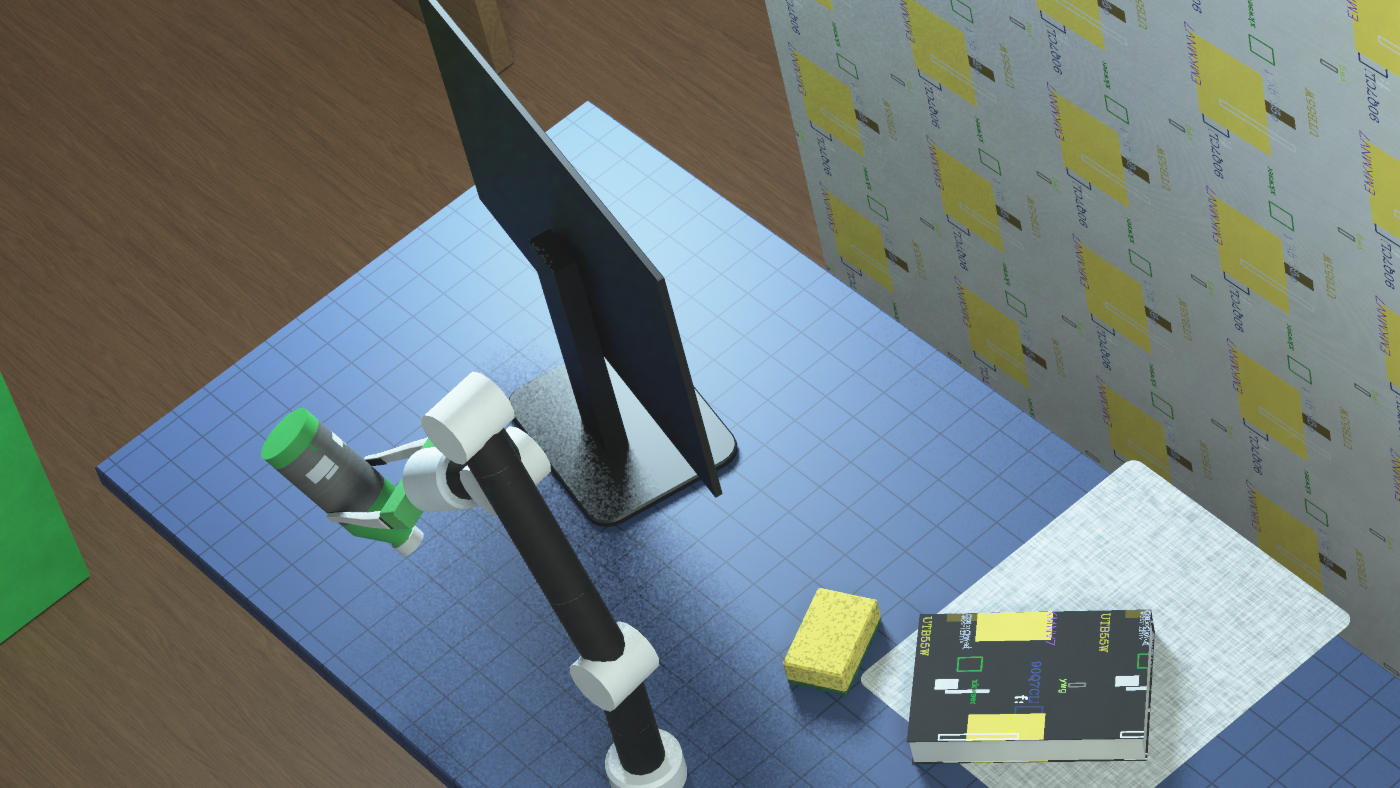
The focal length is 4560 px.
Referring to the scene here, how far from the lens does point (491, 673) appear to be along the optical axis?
4.430m

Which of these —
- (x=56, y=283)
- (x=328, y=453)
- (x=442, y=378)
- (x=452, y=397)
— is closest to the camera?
(x=452, y=397)

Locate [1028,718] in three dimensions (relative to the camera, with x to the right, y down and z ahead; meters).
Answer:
(0.305, 0.302, 4.235)

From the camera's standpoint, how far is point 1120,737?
13.787 ft

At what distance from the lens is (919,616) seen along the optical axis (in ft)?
14.230

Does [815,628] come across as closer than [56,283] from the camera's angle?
Yes

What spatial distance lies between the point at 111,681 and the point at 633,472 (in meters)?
1.279

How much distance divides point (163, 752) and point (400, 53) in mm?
1192

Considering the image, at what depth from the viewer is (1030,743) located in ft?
13.863

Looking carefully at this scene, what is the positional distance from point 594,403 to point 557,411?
11.3cm

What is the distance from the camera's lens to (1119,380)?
494.8 cm

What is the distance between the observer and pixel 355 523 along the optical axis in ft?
14.114

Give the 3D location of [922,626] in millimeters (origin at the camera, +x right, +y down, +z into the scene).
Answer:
(211, 221, 4329)

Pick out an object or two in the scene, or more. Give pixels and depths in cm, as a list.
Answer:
- bottle (333, 475): 432.4 cm
- monitor (598, 305): 439.8 cm

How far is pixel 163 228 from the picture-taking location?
6.123m

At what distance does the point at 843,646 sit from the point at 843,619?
33 mm

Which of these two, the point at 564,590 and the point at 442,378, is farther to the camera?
the point at 442,378

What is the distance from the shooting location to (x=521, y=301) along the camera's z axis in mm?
4751
